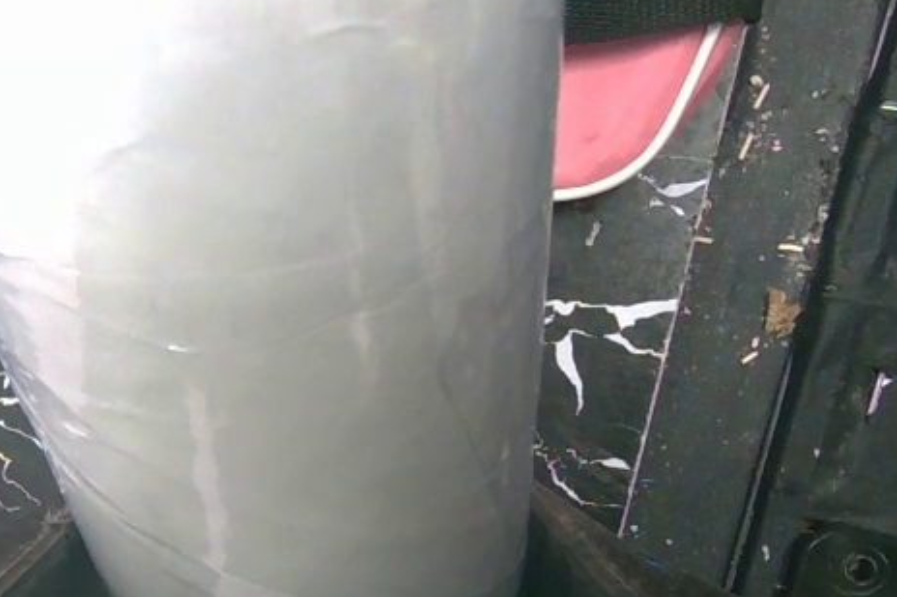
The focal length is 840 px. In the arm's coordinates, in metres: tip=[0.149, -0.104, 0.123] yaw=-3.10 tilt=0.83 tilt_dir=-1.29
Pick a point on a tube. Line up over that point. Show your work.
Tube: at (221, 113)
Where the gripper would land: (316, 491)
Gap right in the image ≈ 0.016 m (measured in the arm's xy plane; from this camera angle, the point appears left of the landing spot)
Gap up in the image ≈ 0.045 m
Image right, in the arm's axes = (cos(yaw), sin(yaw)) = (cos(-3.10), sin(-3.10)) = (-0.999, -0.042)
Image up, in the arm's axes = (-sin(yaw), cos(yaw)) = (0.042, -0.999)
Move = gap right × image right + gap up × image up = 0.016 × (-0.999, -0.042) + 0.045 × (0.042, -0.999) = (-0.014, -0.046) m
New position = tip + move = (0.149, -0.104) + (-0.014, -0.046) = (0.135, -0.150) m
Length of the move = √((-0.014)² + (-0.046)²) = 0.048 m
Already lined up (within 0.02 m)? 0.048 ≥ 0.02, so no
